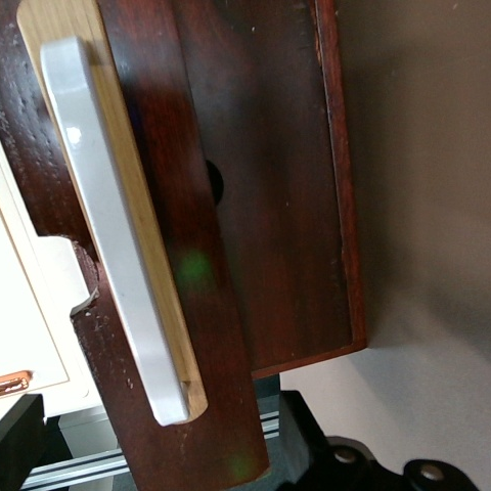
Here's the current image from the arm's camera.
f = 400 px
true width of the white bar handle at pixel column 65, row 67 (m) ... 0.015
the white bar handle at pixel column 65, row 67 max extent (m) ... 0.159
